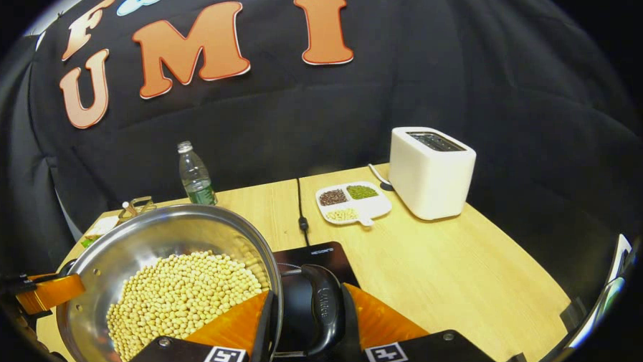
Q1. Give me the range from the camera to the point at (441,272). Tell me briefly.
A1. 33.5 cm, roughly.

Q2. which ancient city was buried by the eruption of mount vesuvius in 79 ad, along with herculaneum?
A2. pompeii

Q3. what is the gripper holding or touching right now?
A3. the gripper has hold of the pan's black handle.

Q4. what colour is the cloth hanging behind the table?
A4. the cloth behind the table is black.

Q5. Say the depth of the point at (191,103). Tell me briefly.
A5. 62.0 cm or so.

Q6. does the pale wooden worktop at (451,269) sit closer to the lens than the point at (369,126) does
(yes/no)
A6. Yes

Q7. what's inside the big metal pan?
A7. there are lots of small round beans in the pan.

Q8. Please identify which of the point at (164,302) and the point at (177,123) is nearest the camera. Tell me briefly.
A8. That would be the point at (164,302).

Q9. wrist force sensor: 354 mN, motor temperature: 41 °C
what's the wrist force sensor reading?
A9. the wrist force sensor reads 354 mN.

